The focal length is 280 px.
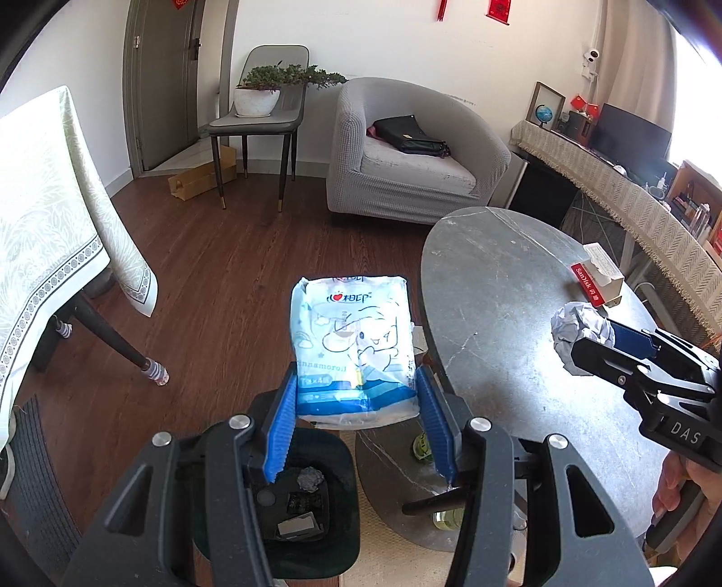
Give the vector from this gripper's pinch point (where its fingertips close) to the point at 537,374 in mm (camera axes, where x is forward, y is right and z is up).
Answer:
(47, 139, -24)

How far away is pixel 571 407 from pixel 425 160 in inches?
43.00

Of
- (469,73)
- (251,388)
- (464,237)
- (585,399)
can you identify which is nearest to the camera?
(585,399)

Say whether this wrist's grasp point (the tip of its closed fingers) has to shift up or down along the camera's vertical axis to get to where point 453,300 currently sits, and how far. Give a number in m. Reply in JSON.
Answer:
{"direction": "up", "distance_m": 0.034}

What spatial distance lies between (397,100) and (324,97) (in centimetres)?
39.4

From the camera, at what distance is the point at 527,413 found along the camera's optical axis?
0.15 m

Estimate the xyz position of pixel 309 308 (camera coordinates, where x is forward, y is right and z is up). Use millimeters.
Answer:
(127, -22, -4)

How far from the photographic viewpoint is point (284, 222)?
3.900 ft

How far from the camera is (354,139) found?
0.85m

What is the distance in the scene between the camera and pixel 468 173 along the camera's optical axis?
3.365ft

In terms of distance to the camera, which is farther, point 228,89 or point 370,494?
point 228,89

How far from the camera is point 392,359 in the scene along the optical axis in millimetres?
115

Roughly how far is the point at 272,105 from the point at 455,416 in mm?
1401

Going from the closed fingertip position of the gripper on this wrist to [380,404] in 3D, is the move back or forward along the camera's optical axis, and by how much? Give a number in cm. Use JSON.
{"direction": "back", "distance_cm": 2.5}

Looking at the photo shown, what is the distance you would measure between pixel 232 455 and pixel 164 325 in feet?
2.89

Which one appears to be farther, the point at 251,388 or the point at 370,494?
the point at 251,388

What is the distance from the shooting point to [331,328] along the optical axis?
0.399ft

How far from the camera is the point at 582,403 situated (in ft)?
0.53

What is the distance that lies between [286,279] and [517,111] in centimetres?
166.2

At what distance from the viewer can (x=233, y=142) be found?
1.39 metres

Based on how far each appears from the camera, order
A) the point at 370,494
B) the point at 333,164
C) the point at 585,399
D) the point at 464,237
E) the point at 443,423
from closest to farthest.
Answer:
the point at 443,423 < the point at 585,399 < the point at 464,237 < the point at 370,494 < the point at 333,164

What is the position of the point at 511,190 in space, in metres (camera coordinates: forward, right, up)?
(1.364, 0.903, 0.638)

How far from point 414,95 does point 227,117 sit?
943 millimetres

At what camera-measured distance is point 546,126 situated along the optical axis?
1167 mm

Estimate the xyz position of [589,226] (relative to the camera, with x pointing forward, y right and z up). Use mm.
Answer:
(1218, 1413, 443)

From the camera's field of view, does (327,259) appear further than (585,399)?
Yes

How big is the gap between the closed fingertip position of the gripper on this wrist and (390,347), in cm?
2.3
